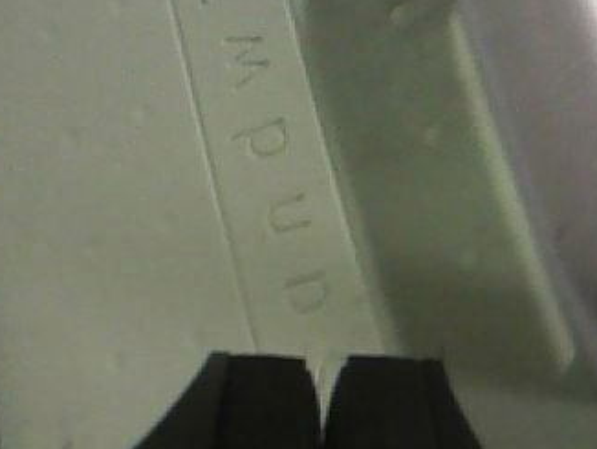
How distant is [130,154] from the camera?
0.18m

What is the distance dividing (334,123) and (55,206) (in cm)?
6.8

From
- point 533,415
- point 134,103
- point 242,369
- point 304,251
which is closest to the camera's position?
point 242,369

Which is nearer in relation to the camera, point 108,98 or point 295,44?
point 295,44

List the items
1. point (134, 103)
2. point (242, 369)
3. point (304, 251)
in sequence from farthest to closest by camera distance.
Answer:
1. point (134, 103)
2. point (304, 251)
3. point (242, 369)

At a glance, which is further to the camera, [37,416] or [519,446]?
[37,416]

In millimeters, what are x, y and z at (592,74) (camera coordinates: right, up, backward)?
(37, 19, -114)

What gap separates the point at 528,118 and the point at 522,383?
0.04 meters

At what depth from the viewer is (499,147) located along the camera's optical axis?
14.1 centimetres

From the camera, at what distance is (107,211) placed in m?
0.18

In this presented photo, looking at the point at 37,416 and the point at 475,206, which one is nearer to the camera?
the point at 475,206

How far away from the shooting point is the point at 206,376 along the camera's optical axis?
4.27 inches

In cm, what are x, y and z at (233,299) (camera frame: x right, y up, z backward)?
(-1.2, -1.4, -16.6)

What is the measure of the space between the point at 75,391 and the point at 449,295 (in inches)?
3.36

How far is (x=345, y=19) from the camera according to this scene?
0.15 m

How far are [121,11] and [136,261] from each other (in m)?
0.05

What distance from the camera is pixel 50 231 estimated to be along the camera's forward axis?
19.2 centimetres

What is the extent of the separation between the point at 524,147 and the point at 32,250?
0.12 m

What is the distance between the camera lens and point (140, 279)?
17.8 centimetres

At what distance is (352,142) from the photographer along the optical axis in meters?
0.15

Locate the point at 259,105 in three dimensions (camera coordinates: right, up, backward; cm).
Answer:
(-0.7, 2.2, -16.4)

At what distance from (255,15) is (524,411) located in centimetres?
8.4

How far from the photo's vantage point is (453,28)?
5.74 inches
